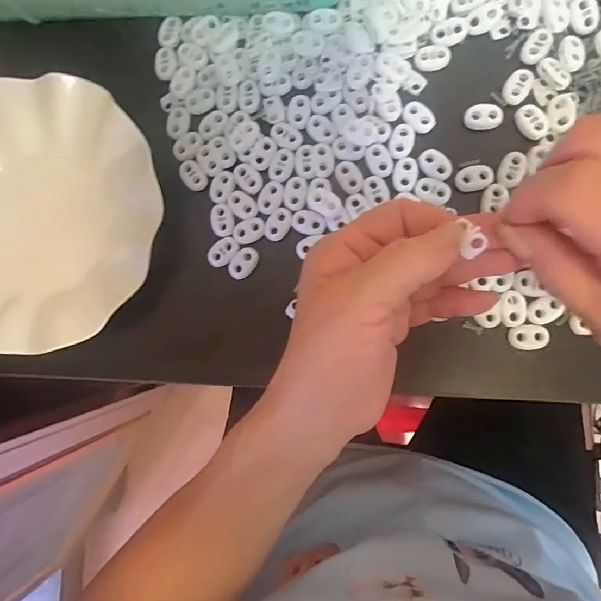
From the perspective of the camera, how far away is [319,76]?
0.272 meters

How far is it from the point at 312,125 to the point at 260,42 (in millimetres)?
68

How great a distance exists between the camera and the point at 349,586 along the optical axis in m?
0.232

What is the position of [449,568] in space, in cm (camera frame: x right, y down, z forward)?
(9.2, 16.5, 25.1)

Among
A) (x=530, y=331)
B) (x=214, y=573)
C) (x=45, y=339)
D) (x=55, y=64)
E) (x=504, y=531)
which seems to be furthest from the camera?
(x=55, y=64)

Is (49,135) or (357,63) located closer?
(357,63)

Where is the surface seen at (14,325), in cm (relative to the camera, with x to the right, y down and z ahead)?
(-19.7, 1.7, 28.1)

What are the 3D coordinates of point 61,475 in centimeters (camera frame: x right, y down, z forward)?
(-43.4, 31.8, 74.0)

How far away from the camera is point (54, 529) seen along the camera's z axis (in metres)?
0.761

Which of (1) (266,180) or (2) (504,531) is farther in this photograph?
(2) (504,531)

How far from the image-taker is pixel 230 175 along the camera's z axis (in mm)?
278

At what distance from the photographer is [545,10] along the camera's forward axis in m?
0.256

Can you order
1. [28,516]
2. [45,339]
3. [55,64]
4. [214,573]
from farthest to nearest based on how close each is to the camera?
[28,516], [55,64], [45,339], [214,573]

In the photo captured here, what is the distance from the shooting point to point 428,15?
0.866 feet

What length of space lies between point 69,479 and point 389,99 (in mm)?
847

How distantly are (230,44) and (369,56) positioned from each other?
0.312ft

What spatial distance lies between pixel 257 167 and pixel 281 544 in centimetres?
26.6

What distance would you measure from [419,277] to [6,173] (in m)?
0.312

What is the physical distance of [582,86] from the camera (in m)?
0.256

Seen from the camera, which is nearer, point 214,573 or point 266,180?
point 214,573

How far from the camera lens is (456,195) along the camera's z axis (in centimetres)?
26.4

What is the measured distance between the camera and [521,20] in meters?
0.260
